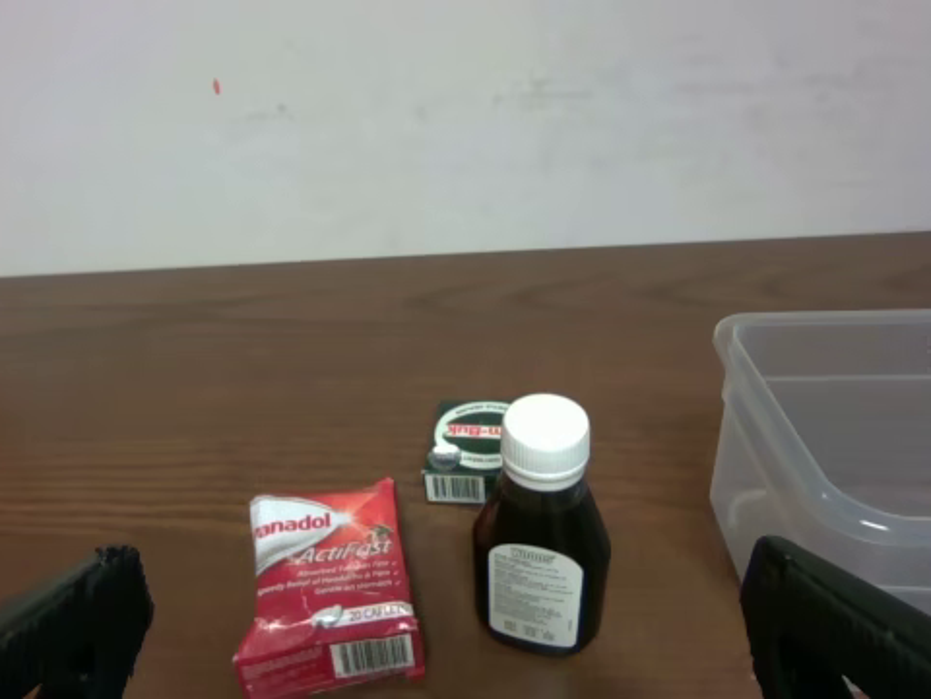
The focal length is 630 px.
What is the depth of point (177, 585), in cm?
30.0
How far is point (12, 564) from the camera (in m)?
0.317
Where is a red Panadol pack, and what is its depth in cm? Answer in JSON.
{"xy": [332, 637], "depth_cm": 23.7}
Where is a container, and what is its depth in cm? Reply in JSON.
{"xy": [879, 465], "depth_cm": 32.3}
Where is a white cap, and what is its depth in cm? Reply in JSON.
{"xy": [544, 420], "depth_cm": 21.4}
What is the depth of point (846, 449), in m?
0.319
